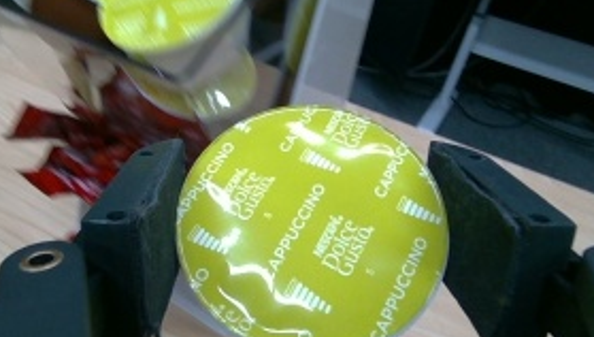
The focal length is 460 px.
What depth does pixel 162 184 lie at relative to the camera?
0.268ft

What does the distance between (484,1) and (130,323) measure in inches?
71.64

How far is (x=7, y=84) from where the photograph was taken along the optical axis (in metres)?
0.47

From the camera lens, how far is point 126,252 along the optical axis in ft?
0.23

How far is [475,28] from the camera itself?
1.69 meters

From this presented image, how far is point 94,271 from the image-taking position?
0.07 meters

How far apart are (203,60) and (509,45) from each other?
71.89 inches

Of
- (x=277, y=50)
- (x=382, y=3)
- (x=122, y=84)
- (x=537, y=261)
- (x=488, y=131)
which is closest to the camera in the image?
(x=537, y=261)

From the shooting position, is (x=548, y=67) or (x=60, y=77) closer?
(x=60, y=77)

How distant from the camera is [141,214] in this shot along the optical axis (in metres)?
0.07

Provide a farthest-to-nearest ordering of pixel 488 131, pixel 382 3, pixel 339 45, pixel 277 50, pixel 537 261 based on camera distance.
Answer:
pixel 488 131
pixel 382 3
pixel 339 45
pixel 277 50
pixel 537 261

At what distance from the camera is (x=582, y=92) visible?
2066mm

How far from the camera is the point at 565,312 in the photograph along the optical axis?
0.07 meters

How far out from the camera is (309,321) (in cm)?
8.3

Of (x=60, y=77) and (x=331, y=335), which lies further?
(x=60, y=77)

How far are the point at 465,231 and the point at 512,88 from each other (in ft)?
7.55

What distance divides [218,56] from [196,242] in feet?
0.27

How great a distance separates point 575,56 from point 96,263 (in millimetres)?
1949

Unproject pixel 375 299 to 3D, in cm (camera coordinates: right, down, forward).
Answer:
(1.4, 2.3, 8.5)

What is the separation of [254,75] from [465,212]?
12.5 centimetres

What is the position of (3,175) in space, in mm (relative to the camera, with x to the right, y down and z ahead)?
(-244, 6, 367)

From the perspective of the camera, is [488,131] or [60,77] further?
[488,131]

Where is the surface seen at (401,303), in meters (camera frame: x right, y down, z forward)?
(0.019, 0.024, 0.085)
